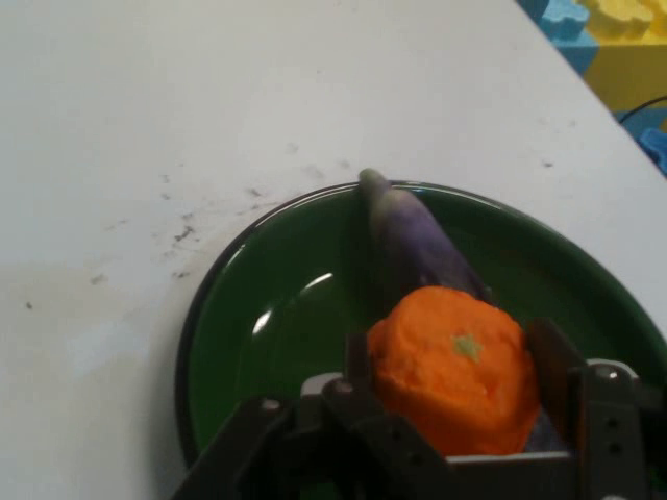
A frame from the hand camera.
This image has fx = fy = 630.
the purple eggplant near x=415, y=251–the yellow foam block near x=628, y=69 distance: 108.5 centimetres
